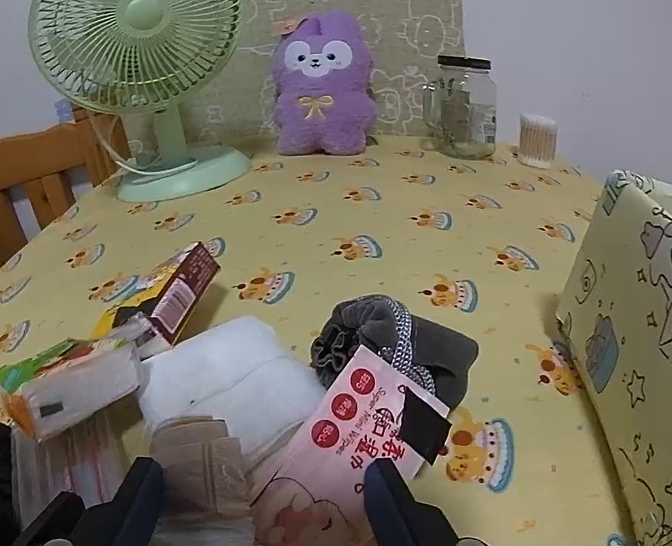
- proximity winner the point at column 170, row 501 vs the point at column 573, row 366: the point at column 170, row 501
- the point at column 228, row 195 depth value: 42.9 cm
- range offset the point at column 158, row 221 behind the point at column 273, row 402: 23.6 cm
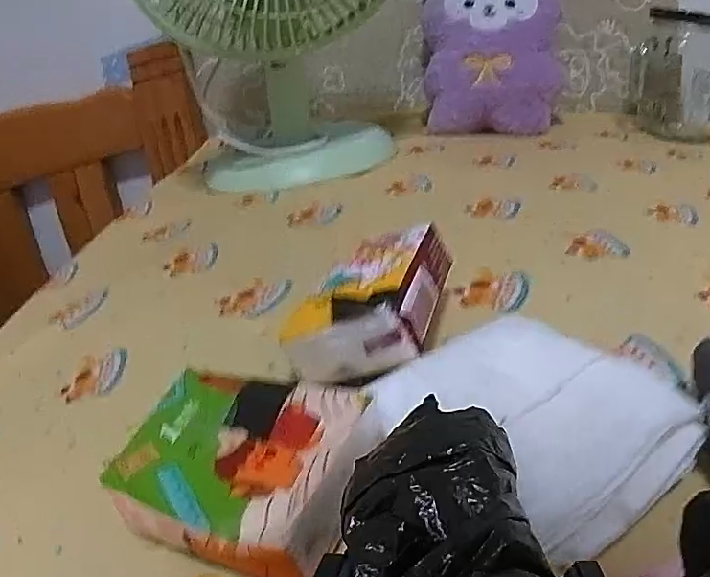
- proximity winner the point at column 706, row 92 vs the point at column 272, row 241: the point at column 272, row 241
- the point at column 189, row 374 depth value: 19.2 cm
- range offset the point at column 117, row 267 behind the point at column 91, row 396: 13.2 cm
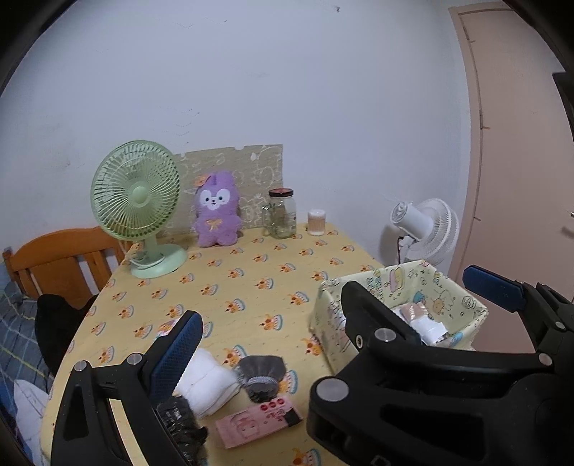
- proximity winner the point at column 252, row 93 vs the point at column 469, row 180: the point at column 252, row 93
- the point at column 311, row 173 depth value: 72.7 cm
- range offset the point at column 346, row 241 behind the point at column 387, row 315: 56.1 cm
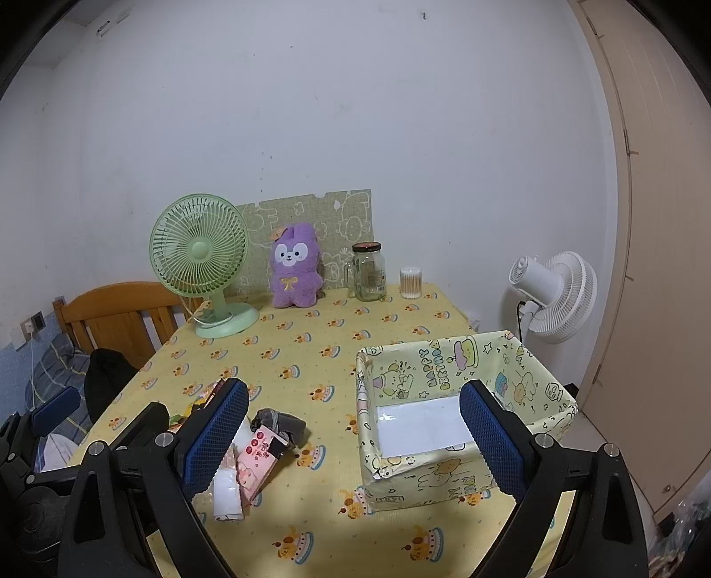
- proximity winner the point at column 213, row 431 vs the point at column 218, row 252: the point at column 213, row 431
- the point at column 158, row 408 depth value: 11.4 cm
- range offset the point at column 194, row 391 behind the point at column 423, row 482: 22.2 cm
